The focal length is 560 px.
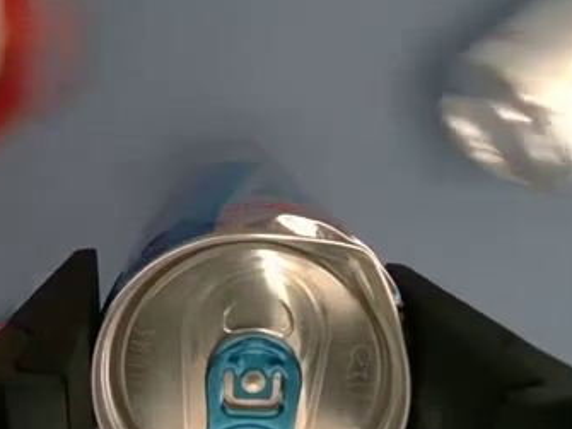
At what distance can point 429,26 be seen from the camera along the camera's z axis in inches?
9.58

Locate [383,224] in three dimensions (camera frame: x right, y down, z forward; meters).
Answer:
(0.043, 0.004, 0.260)

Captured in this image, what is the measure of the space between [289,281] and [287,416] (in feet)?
0.077

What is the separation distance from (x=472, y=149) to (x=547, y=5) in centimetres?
6.0

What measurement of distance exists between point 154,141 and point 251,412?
0.499 ft

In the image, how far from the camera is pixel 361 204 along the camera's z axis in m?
0.255

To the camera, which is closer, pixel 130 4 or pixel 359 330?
pixel 359 330

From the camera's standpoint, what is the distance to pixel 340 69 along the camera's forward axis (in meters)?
0.238

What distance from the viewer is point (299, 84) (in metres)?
0.235

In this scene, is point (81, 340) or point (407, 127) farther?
point (407, 127)

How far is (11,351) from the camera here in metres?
0.065

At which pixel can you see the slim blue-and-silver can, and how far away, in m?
(246, 376), 0.096 m

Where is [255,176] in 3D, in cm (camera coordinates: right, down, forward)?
(-1.4, -1.6, 23.8)

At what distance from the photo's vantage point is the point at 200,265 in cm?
9.3

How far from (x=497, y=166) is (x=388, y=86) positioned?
0.055 meters

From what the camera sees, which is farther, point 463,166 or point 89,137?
point 463,166

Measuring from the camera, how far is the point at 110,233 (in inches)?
9.03

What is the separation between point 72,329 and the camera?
73 mm
